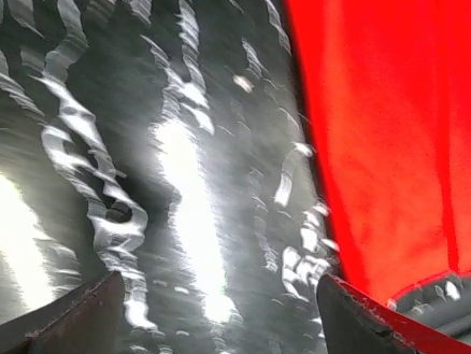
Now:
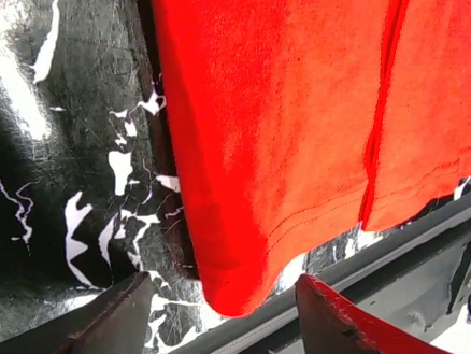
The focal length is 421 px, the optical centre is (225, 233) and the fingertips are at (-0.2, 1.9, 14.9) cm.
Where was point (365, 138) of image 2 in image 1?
[440, 217]
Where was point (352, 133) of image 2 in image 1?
[430, 216]
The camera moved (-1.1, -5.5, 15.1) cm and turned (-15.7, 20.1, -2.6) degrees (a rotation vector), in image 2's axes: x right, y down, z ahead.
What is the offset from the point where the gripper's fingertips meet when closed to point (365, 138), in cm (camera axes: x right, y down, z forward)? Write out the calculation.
In image 1: (440, 217)
Lens distortion: small
With the camera's turn undone = (440, 217) rotated by (15.7, -20.1, 2.6) degrees = (284, 111)
Disparity in x = 284 - 365 = -81 px
Pixels from centre = 284 - 225 = 59 px
Depth = (focal length * move right - pixels from centre * move ahead) / disparity = (421 * (-1.1) - 59 * 15.1) / (-81) = (-463.1 - 890.9) / (-81) = -1354 / (-81) = 16.7 cm
Right of the camera = (x - centre x) * depth / focal length = (365 - 225) * 16.7 / 421 = 5.6 cm
Down from the camera = (y - centre y) * depth / focal length = (138 - 233) * 16.7 / 421 = -3.8 cm
From the fingertips = (right, down, depth) - fingertips = (5.6, -3.8, 16.7) - (-0.2, 1.9, 14.9) = (5.8, -5.7, 1.8) cm
Between the fingers? no
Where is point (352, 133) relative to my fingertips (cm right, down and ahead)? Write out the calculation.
In image 1: (430, 216)
Lens distortion: small
With the camera's turn undone = (430, 216) rotated by (15.7, -20.1, 2.6) degrees = (276, 109)
Disparity in x = 276 - 352 = -76 px
Pixels from centre = 276 - 225 = 51 px
Depth = (focal length * move right - pixels from centre * move ahead) / disparity = (421 * (-1.1) - 51 * 15.1) / (-76) = (-463.1 - 770.1) / (-76) = -1233.2 / (-76) = 16.2 cm
Right of the camera = (x - centre x) * depth / focal length = (352 - 225) * 16.2 / 421 = 4.9 cm
Down from the camera = (y - centre y) * depth / focal length = (133 - 233) * 16.2 / 421 = -3.8 cm
From the fingertips = (right, down, depth) - fingertips = (4.9, -3.8, 16.2) - (-0.2, 1.9, 14.9) = (5.1, -5.7, 1.3) cm
Between the fingers? no
